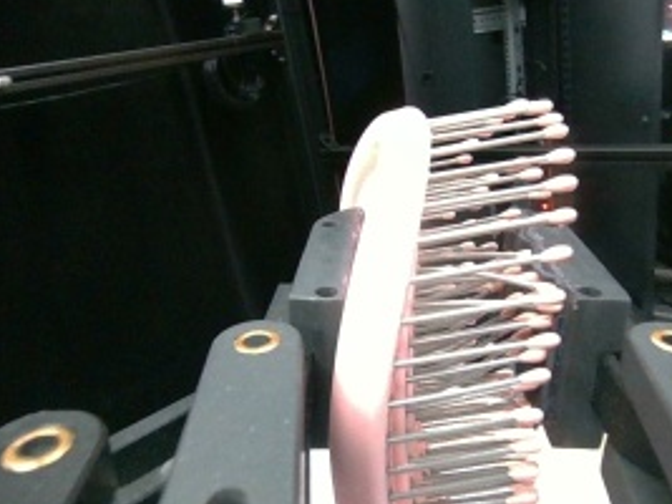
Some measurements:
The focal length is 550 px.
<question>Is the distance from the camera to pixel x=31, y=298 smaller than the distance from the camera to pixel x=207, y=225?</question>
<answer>yes</answer>
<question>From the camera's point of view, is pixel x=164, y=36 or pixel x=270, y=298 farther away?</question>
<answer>pixel x=270, y=298</answer>
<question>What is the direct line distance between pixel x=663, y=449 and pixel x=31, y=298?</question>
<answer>1.21 m</answer>
